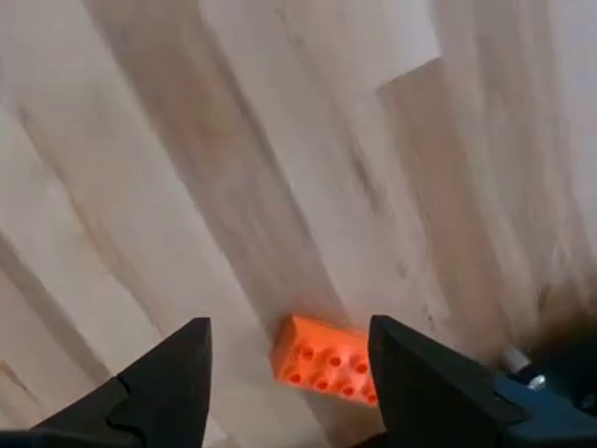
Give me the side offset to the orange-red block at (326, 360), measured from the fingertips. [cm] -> right by 3 centimeters
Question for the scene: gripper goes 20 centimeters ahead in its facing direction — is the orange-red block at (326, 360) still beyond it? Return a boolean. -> false
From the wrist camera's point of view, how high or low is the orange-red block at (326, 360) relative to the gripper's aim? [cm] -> down by 8 centimeters
